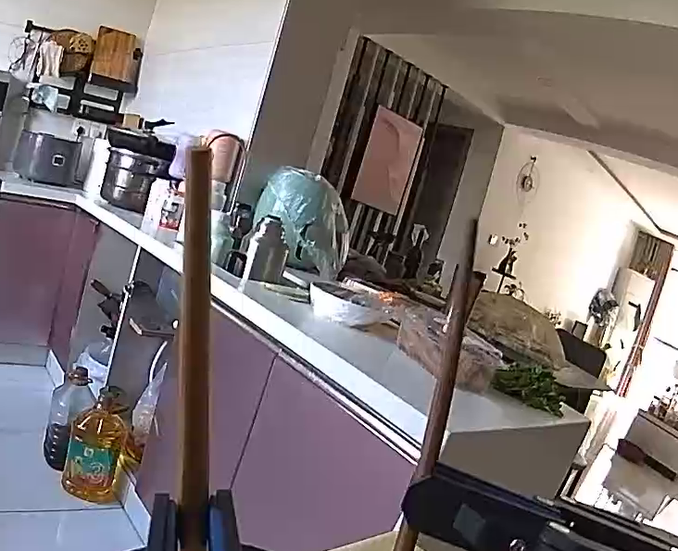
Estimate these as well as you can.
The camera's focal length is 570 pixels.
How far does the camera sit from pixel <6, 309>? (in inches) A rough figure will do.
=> 82 in from the camera.
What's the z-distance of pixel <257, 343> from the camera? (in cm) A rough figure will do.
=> Close to 114 cm.
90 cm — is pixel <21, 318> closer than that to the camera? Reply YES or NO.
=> NO
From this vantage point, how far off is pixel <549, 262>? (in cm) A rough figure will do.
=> Looks like 531 cm.
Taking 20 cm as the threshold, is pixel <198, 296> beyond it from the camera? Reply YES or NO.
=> NO
